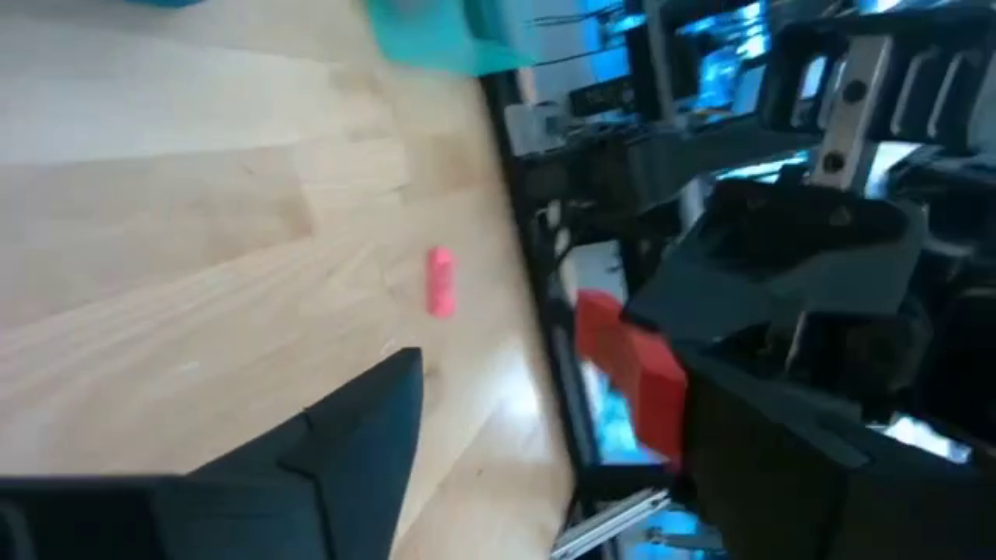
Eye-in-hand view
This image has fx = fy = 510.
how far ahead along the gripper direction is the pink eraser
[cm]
25.7
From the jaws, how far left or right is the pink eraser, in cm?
left: 5.7
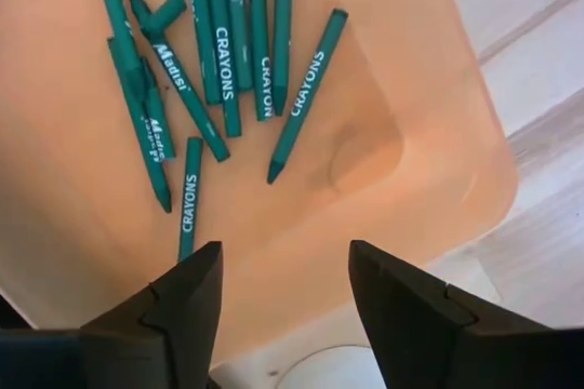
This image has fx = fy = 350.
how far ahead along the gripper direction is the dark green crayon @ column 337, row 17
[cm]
8.0
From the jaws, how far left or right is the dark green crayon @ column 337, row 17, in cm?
right: 2.7
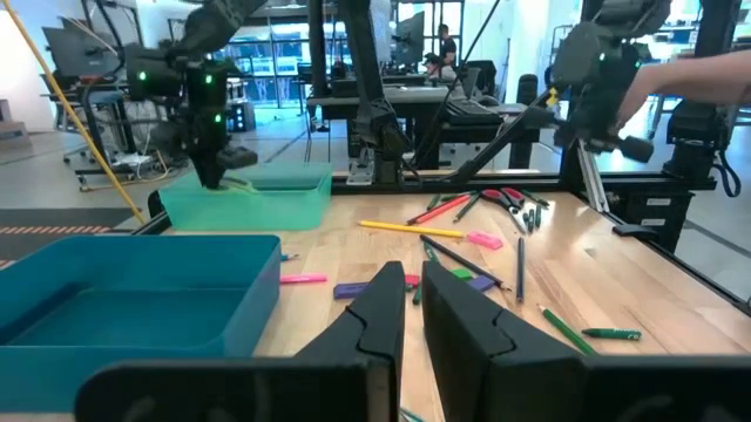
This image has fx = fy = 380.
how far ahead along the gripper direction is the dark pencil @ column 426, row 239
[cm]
41.1
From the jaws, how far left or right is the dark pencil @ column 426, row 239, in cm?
right: 5.8
